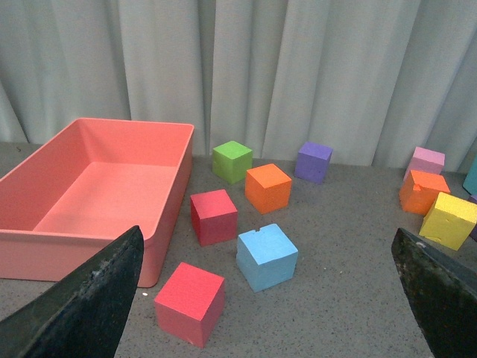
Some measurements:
Does a 9.9 centimeters opening suffice to grasp the red cube at x=189, y=302 across its width? True or false?
Answer: True.
